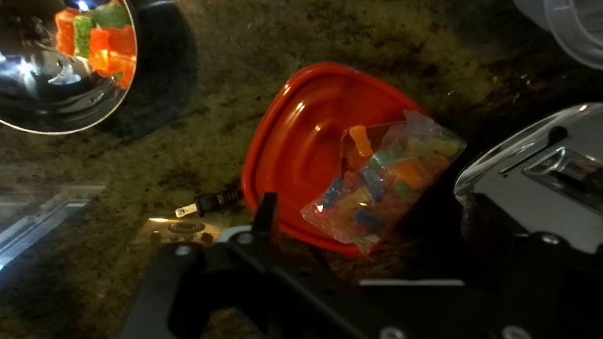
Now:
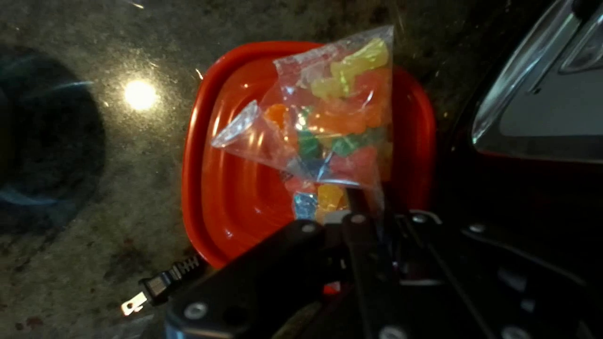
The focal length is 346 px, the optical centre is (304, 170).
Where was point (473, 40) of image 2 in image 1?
[483, 112]
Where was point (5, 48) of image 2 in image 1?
out of view
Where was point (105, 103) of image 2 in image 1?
[204, 57]
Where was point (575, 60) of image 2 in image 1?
[534, 169]
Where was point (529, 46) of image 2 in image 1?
[514, 142]
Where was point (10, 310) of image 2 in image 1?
[76, 183]
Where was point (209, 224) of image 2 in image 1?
[255, 175]
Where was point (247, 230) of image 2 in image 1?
[279, 187]
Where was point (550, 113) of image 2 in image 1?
[505, 196]
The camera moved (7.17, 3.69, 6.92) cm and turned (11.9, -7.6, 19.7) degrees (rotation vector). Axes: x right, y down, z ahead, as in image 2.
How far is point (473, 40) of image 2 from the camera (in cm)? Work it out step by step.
Same point in image 1: (483, 112)
Lens distortion: small
Without the rotation = (483, 112) rotated by (-11.9, 7.6, -19.7) degrees = (518, 114)
Shift in y = 114 - 40 = 74 px
Pixels from centre = 114 - 170 = -56 px
Depth = (focal length · move down - pixels from centre · move ahead) / shift = (346 · 3.69 - (-56) · 6.92) / 74 = (1276.74 - (-387.52)) / 74 = 1664.26 / 74 = 22.5 cm
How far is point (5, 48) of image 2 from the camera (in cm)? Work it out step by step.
Same point in image 1: out of view, so can't triangulate
Depth ≈ 21.9 cm
